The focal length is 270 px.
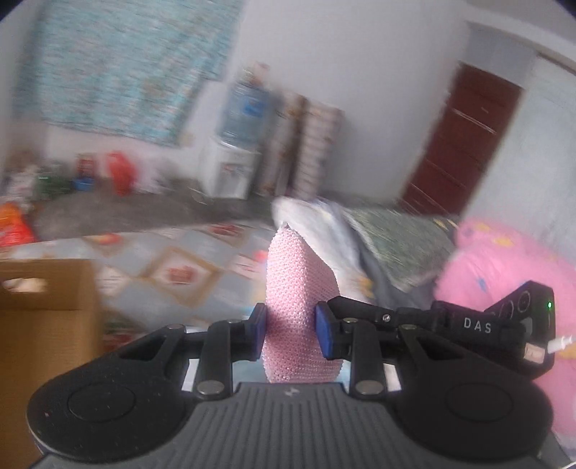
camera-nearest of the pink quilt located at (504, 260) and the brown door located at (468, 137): the pink quilt
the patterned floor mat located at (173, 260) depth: 0.51 m
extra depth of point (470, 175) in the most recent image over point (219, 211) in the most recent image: 0.53 m
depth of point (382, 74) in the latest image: 1.81 m
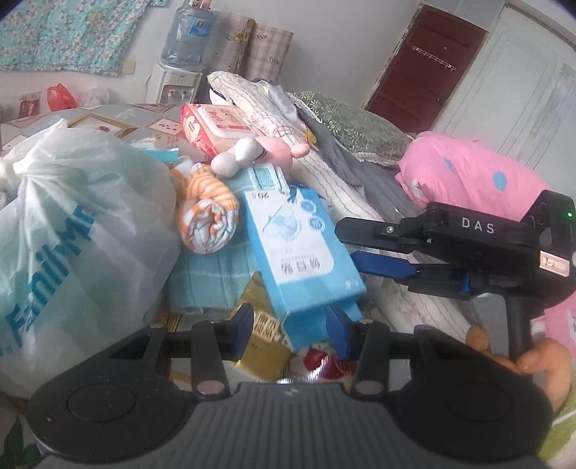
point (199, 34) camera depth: 1.11 m
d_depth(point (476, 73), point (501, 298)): 1.47 m
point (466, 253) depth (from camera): 0.14 m
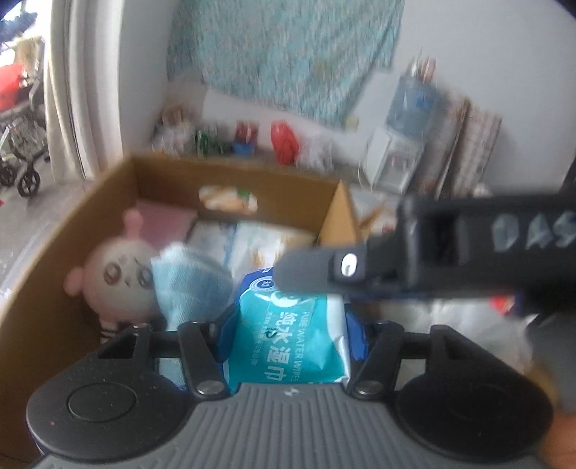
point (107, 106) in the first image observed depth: 1.17 m
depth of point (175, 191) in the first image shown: 1.64 m
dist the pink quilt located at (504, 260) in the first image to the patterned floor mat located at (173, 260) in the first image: 0.90 m
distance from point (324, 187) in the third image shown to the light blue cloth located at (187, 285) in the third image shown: 0.21 m
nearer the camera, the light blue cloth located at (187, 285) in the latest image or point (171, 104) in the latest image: the light blue cloth located at (187, 285) in the latest image
